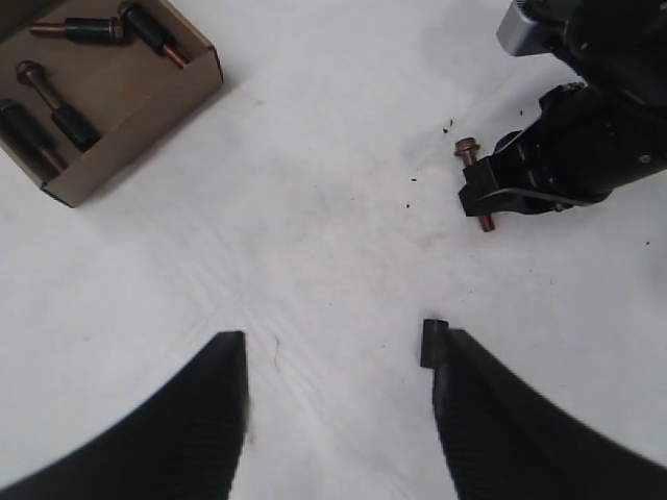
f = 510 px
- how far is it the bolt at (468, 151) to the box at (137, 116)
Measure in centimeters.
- 24.4 centimeters
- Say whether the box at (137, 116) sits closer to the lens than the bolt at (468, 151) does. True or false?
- True
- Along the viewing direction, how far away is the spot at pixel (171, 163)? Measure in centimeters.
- 38.8 centimeters
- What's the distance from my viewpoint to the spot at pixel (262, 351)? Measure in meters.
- 0.361 meters
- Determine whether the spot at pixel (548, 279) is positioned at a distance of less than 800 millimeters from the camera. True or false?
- True
